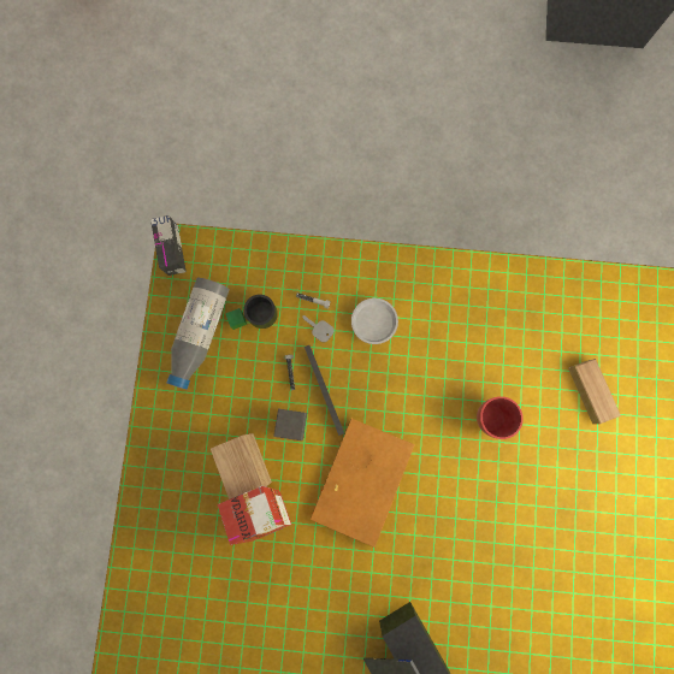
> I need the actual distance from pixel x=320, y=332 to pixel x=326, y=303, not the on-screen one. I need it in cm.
4.4
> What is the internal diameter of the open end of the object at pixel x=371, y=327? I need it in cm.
6.2
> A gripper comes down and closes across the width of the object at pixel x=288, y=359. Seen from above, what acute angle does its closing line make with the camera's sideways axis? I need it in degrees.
6
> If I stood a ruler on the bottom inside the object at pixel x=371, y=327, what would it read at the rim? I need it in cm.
1.2
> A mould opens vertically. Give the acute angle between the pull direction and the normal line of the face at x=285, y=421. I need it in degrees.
0
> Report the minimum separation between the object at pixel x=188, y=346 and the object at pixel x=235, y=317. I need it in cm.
0.6
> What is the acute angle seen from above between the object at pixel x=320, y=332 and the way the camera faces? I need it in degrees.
50
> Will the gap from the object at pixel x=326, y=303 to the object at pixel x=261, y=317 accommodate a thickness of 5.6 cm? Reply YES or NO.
NO
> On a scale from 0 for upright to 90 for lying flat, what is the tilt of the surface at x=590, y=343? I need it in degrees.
90
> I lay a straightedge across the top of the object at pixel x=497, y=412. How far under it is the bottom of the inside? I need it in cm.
5.1
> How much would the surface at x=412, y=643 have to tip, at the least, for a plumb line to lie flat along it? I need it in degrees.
90
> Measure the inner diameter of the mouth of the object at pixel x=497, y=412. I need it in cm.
5.2
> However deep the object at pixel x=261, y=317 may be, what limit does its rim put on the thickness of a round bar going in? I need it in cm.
3.7
